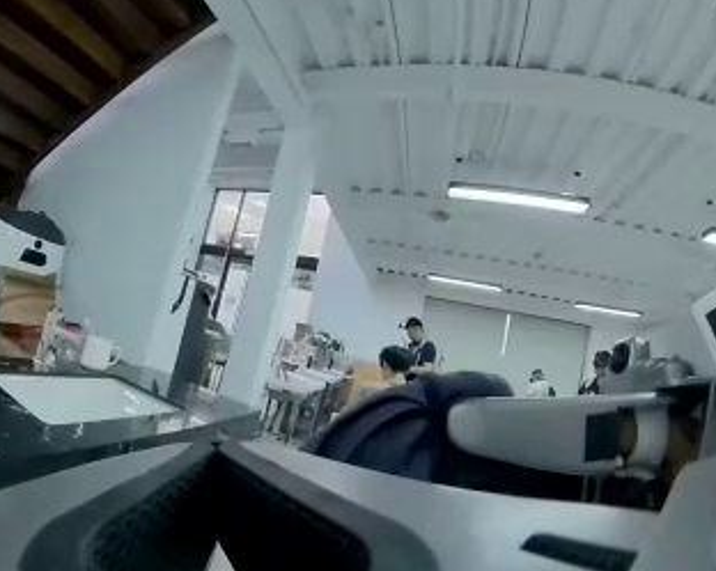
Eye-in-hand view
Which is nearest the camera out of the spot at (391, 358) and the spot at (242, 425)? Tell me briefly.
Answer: The spot at (242, 425) is closer to the camera.
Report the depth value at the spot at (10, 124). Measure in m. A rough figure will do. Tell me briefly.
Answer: Roughly 1.3 m.
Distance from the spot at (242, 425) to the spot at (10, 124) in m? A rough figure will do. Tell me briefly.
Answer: It comes to 2.4 m.
